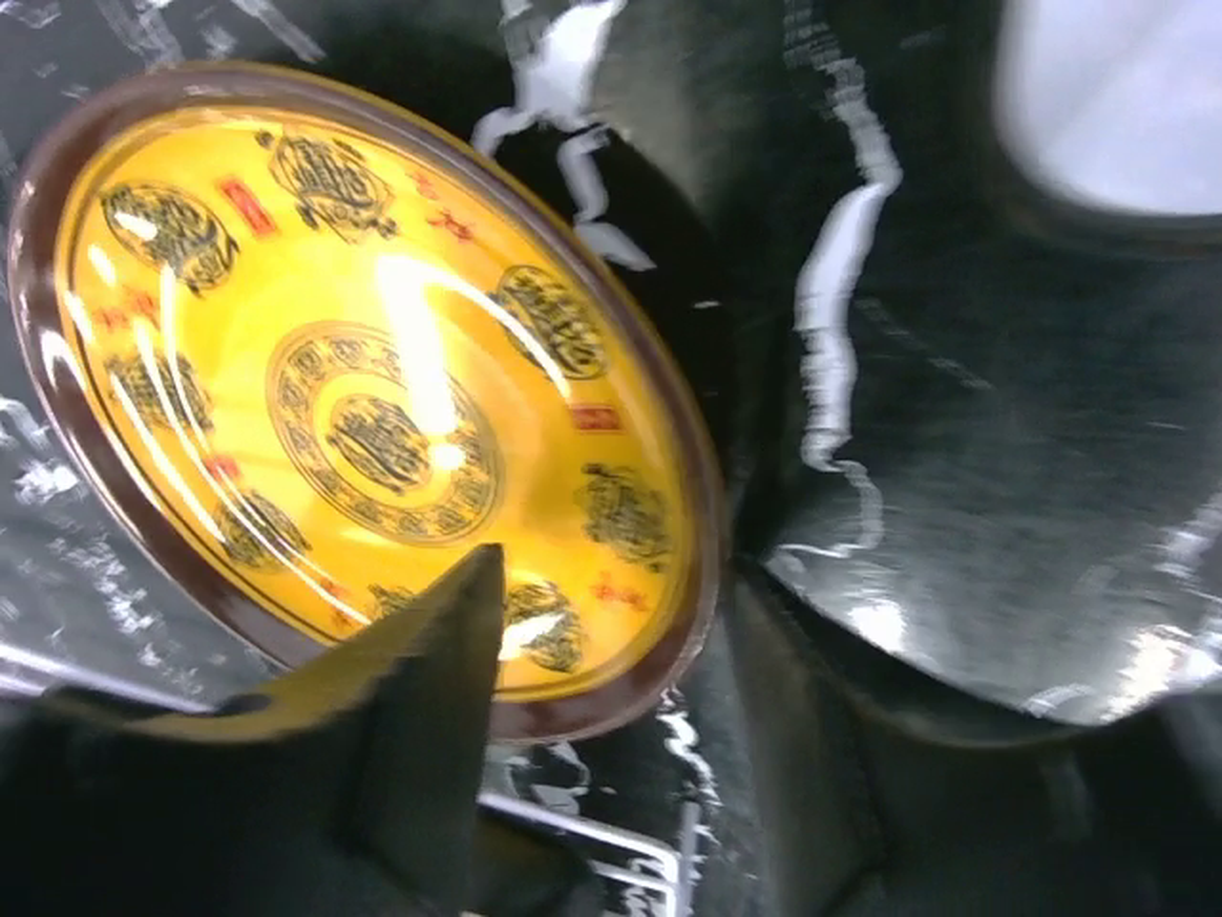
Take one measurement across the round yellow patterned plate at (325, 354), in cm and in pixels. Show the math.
Physical size ≈ 14.6 cm
Edges: (71, 115), (662, 687)
Size in the image = √((662 − 71)² + (687 − 115)²) = 822 px
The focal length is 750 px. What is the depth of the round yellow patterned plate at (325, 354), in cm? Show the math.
Depth = focal length × physical size / size in the image = 750 × 14.6 / 822 = 13.3 cm
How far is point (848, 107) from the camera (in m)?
0.098
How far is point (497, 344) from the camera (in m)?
0.128
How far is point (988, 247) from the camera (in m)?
0.102
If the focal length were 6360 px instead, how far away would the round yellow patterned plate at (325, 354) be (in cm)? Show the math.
Depth = focal length × physical size / size in the image = 6360 × 14.6 / 822 = 113.0 cm
